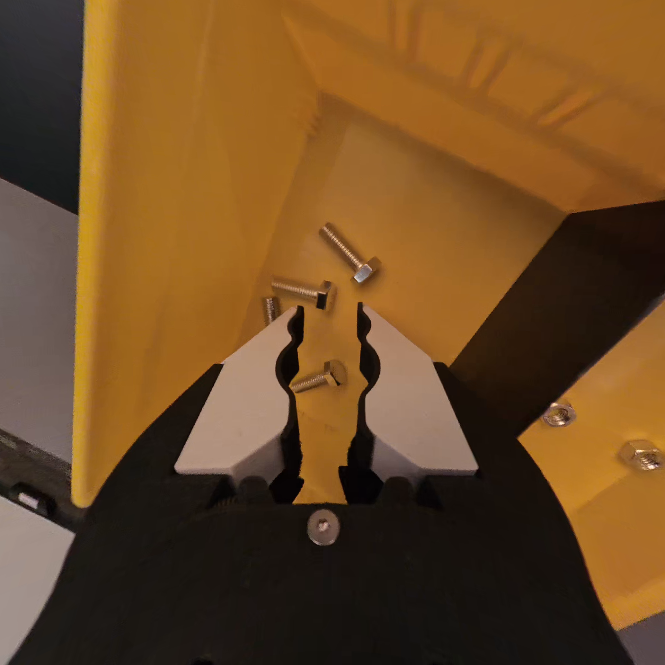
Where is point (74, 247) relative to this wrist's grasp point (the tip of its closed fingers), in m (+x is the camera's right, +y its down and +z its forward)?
(-0.183, -0.046, 0.045)

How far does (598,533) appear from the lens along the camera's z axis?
17.5cm

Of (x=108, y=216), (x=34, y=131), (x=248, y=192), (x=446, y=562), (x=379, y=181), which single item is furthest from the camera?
(x=34, y=131)

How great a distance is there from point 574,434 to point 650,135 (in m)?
0.166

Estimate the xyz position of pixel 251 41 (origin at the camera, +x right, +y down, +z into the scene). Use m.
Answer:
(-0.025, -0.089, 0.086)

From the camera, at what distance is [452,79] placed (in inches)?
3.33

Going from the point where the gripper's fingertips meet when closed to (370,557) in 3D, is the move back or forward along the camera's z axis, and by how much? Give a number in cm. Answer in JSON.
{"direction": "back", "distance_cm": 10.6}

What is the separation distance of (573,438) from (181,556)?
216mm

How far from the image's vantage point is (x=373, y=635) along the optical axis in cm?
3.9

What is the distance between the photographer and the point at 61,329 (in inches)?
9.07

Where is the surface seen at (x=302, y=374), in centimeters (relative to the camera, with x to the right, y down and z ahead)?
(-2.1, 2.9, 19.6)

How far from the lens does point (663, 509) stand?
0.153 metres

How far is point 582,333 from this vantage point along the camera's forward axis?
3.57 inches

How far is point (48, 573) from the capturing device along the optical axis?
5.504 ft

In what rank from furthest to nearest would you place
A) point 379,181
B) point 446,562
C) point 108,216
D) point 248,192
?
point 379,181
point 248,192
point 108,216
point 446,562

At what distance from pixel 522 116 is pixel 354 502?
0.820 feet

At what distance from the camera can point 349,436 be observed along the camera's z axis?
20.8 centimetres

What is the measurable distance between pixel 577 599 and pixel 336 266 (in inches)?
5.85

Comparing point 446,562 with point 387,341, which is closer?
point 446,562

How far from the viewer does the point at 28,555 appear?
170.9cm

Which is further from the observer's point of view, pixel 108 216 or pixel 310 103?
pixel 310 103

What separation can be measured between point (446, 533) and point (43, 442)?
41.8 cm

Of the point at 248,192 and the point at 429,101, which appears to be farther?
the point at 248,192

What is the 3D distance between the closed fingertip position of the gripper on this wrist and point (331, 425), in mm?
100

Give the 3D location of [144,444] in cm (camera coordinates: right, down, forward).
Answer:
(-4.6, 2.8, 6.9)

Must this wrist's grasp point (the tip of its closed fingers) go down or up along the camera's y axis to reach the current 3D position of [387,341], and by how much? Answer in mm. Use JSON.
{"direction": "down", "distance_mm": 18}

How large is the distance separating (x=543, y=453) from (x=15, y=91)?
15.45 inches
